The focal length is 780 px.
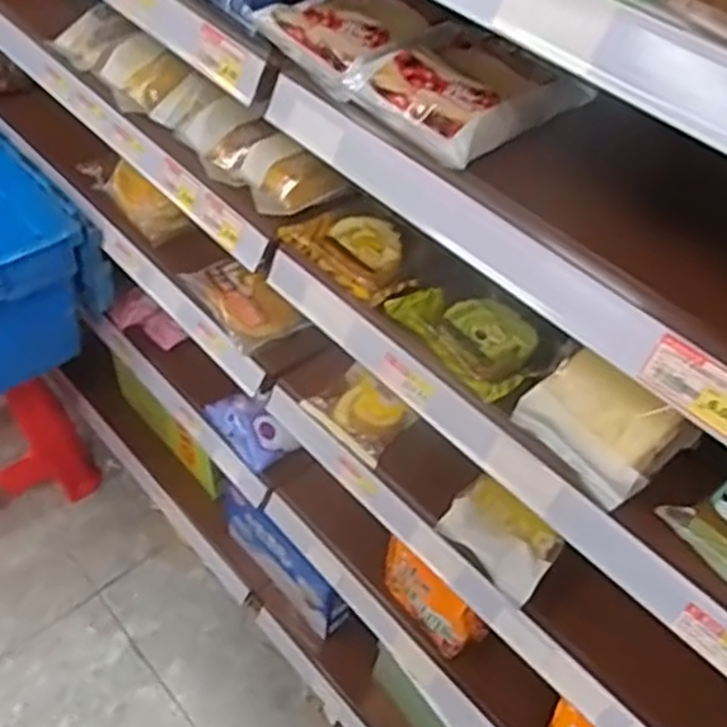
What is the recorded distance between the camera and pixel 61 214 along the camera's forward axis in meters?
1.178

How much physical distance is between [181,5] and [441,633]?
0.816 m

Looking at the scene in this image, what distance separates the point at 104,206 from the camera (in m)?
1.205

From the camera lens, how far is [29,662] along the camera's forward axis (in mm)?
1517

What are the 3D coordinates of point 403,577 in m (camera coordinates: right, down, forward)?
(0.056, 0.298, 1.080)

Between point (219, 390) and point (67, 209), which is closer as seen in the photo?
point (67, 209)

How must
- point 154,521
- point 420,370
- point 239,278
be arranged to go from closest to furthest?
point 420,370 → point 239,278 → point 154,521

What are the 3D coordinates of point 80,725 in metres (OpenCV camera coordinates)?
(-0.527, 0.674, 1.446)

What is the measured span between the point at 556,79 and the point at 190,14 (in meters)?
0.353

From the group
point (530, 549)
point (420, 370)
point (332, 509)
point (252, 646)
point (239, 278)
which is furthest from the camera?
point (252, 646)

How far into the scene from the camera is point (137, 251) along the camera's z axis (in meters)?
1.166

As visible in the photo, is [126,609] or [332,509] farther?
[126,609]

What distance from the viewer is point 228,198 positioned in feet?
2.881

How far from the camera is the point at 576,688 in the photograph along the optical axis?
817mm

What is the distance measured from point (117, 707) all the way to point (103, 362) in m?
0.716

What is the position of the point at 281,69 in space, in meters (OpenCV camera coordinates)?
(-0.073, -0.262, 0.691)

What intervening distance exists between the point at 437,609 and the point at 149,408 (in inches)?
33.03

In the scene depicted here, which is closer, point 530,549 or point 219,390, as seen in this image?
point 530,549

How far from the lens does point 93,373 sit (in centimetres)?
174.2

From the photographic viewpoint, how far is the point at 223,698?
148.6cm

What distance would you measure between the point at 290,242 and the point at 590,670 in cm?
54.4

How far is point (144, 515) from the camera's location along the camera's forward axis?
1730 millimetres

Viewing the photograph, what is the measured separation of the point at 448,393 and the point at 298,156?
1.042 ft
